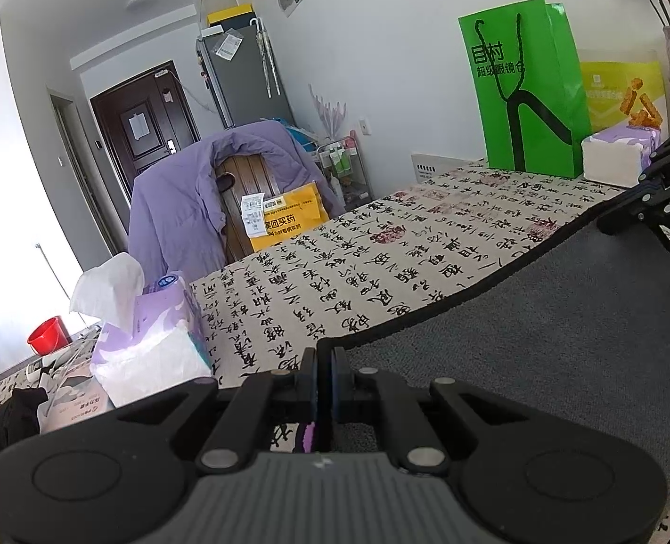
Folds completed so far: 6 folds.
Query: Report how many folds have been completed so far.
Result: 6 folds
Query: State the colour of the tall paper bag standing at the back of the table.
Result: The tall paper bag is bright green.
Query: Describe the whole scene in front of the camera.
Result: A table covered in a cloth printed with Chinese characters stands in a room with pale walls, with a dark piece of fabric, tissues and some bags on it. Behind it are a chair with a padded cover draped over it and a door in the far wall. Black gripper parts are visible at the bottom and right edges.
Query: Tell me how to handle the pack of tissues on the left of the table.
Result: Grip it gently so it isn't crushed.
Query: Compute the depth of the tissue box at (147, 332) in camera coordinates. (in inches) Leave out the unit.
Result: 10.1
